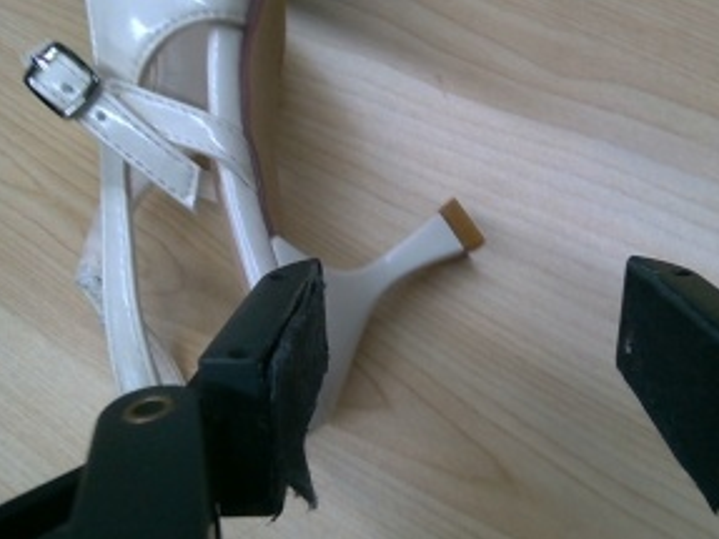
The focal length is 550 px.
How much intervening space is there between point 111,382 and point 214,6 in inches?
4.62

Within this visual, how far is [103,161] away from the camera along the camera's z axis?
0.137 meters

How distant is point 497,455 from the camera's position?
0.496ft

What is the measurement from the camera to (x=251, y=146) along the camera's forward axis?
0.133m

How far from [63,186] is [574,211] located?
17.6 centimetres

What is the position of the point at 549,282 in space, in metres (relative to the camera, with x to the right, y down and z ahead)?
(0.058, 0.004, 0.160)

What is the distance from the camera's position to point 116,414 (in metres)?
0.068

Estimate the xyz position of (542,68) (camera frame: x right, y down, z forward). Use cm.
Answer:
(6.3, -6.9, 17.9)

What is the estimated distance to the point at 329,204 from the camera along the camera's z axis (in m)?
0.182

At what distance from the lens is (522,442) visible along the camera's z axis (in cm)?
15.1

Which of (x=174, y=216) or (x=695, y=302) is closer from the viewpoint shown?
(x=695, y=302)

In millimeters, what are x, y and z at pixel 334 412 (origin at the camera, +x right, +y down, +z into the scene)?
(-7, 42, 164)

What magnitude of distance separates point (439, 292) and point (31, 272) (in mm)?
138

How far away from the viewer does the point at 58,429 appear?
180mm

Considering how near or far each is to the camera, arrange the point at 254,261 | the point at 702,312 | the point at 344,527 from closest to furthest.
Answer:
the point at 702,312
the point at 254,261
the point at 344,527

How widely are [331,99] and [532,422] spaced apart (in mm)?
126

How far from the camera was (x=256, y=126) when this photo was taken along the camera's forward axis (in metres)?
0.138

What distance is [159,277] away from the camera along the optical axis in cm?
18.7

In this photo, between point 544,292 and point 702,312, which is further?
point 544,292

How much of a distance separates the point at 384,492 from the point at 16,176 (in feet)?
0.557

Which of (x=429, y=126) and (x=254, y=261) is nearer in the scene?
(x=254, y=261)

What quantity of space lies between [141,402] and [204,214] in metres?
0.127

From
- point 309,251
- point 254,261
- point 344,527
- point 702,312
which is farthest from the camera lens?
point 309,251
